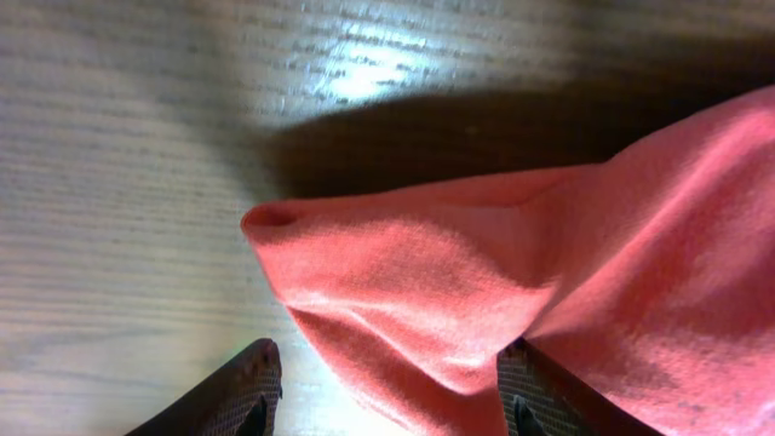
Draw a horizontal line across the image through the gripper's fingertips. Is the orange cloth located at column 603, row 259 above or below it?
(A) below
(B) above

(B)

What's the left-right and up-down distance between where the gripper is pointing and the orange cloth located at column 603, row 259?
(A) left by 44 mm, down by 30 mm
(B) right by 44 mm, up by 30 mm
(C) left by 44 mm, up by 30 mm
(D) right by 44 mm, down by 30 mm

(B)

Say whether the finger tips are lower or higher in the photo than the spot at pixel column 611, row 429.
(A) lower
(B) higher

(B)

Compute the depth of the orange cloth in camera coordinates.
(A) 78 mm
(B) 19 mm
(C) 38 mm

(A)

